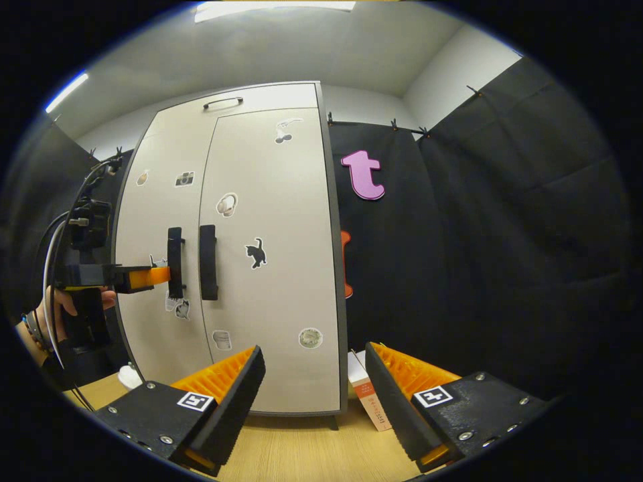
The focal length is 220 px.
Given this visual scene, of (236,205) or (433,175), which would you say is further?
(433,175)

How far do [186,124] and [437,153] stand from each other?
1.097 metres

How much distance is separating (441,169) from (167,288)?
117.7 cm

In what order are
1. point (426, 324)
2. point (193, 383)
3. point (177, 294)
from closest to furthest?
point (193, 383), point (177, 294), point (426, 324)

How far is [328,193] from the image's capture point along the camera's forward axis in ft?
1.324

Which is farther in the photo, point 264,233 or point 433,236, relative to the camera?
point 433,236

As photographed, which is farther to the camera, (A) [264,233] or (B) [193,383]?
(A) [264,233]

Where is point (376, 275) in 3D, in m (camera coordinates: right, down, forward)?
(0.224, 0.159, 0.840)

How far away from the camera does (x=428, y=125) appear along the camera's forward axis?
143.2 cm

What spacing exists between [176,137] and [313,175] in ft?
1.315

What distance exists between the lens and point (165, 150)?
0.391m

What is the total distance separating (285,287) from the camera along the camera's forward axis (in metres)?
0.367

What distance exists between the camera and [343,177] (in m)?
0.925

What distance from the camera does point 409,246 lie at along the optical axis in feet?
2.806

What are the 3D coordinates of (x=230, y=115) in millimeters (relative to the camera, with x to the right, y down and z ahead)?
(-230, -375, 425)

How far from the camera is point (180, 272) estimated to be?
1.054 ft

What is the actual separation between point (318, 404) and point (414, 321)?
2.001 ft

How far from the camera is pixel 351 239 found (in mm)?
877

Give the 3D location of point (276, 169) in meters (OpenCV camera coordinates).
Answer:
(-0.089, -0.164, 0.402)

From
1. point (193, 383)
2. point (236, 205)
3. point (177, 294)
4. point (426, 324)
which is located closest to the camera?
point (193, 383)

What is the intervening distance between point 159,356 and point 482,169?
1.250m

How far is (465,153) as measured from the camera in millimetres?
708

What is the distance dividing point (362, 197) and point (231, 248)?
677mm
